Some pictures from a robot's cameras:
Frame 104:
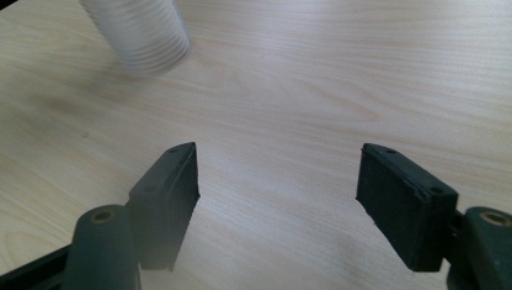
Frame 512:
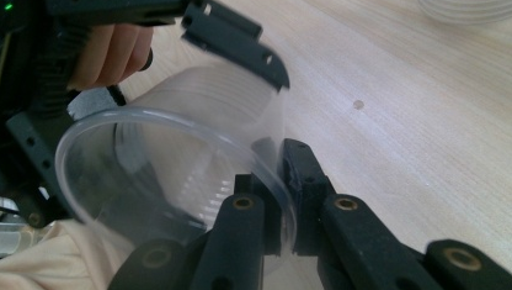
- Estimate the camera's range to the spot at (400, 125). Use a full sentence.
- The image puts the spot at (400, 125) at a depth of 15.4 centimetres.
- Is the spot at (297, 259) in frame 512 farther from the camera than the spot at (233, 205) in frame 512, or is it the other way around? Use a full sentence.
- From the camera's viewpoint, the farther of the spot at (297, 259) in frame 512 and the spot at (233, 205) in frame 512 is the spot at (297, 259) in frame 512.
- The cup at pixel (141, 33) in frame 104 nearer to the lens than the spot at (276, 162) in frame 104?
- No.
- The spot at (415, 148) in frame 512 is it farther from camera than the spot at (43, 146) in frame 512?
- Yes.
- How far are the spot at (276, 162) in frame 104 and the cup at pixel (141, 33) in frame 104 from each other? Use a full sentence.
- distance from the spot at (276, 162) in frame 104 to the cup at pixel (141, 33) in frame 104 is roughly 15.7 centimetres
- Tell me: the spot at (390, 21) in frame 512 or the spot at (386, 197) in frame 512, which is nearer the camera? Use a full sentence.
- Looking at the spot at (390, 21) in frame 512 and the spot at (386, 197) in frame 512, the camera sits closer to the spot at (386, 197) in frame 512.
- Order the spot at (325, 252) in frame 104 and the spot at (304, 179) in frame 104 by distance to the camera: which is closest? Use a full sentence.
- For the spot at (325, 252) in frame 104 versus the spot at (304, 179) in frame 104, closer to the camera is the spot at (325, 252) in frame 104.
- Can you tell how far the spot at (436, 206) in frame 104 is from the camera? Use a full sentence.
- Seen from the camera, the spot at (436, 206) in frame 104 lies at a depth of 6.7 centimetres.
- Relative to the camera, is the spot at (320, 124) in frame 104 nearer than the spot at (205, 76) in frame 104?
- Yes.
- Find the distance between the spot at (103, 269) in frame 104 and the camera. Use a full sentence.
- The spot at (103, 269) in frame 104 lies at roughly 4.9 centimetres from the camera.
